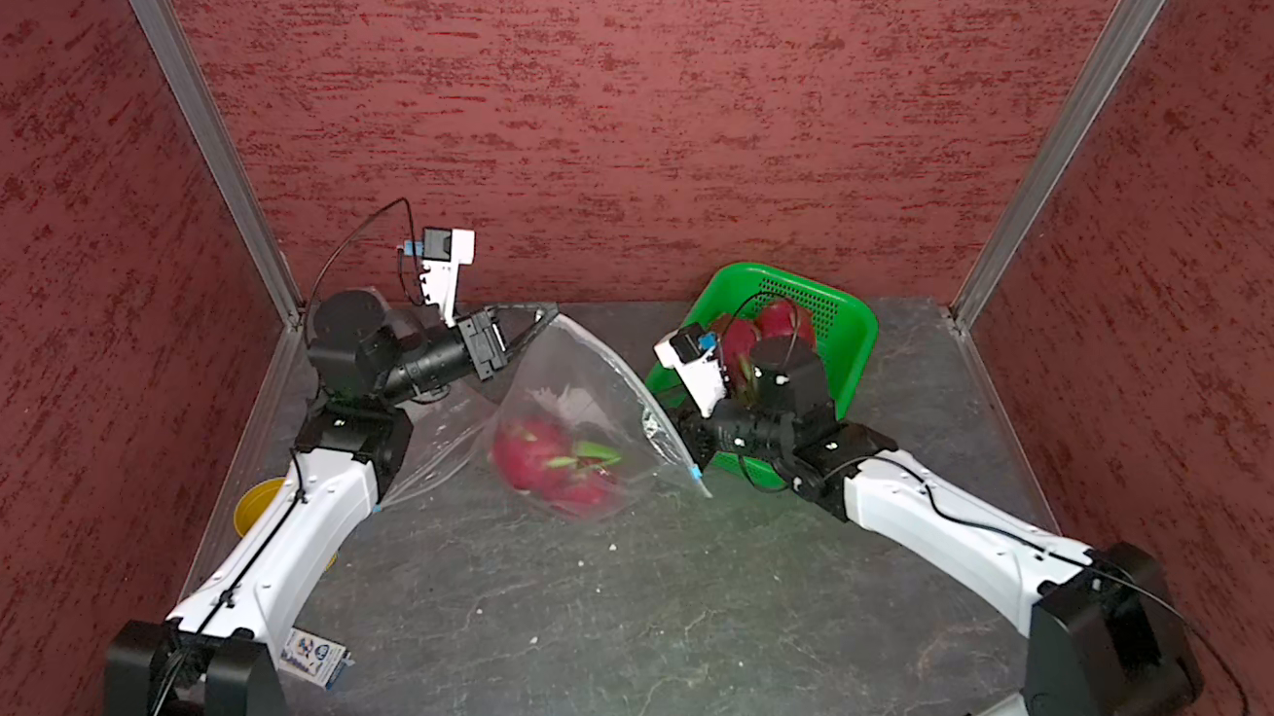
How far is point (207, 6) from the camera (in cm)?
87.4
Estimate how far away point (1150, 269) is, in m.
0.86
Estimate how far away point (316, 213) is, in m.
1.12
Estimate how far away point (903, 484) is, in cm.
57.7
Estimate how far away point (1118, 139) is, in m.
0.92
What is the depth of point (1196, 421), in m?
0.79
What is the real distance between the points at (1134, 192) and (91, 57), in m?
1.25
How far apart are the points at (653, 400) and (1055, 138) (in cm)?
73.5
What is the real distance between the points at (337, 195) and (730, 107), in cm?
60.4
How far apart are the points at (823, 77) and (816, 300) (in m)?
0.35
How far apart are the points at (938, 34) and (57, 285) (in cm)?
106.2
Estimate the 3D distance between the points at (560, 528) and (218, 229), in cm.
67.7
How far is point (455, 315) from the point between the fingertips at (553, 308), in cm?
10.3
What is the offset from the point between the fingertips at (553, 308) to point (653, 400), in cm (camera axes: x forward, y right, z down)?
2.4, 10.2, 9.2
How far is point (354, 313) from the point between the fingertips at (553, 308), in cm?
19.8
